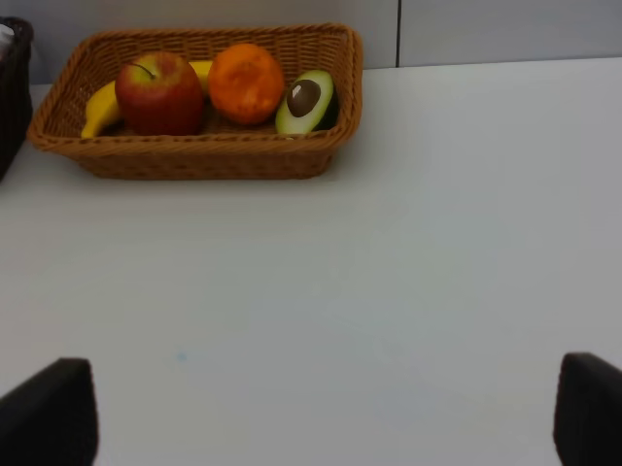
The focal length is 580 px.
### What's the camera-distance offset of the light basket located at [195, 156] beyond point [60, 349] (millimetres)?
Approx. 68 mm.

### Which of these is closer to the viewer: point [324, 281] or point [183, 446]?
Point [183, 446].

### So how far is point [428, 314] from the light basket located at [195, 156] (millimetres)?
Approx. 239 mm.

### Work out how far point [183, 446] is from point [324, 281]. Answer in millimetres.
Approx. 161 mm.

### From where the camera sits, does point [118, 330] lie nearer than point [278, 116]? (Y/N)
Y.

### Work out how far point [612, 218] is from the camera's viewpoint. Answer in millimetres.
Approx. 488 mm.

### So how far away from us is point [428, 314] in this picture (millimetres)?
Approx. 441 mm.

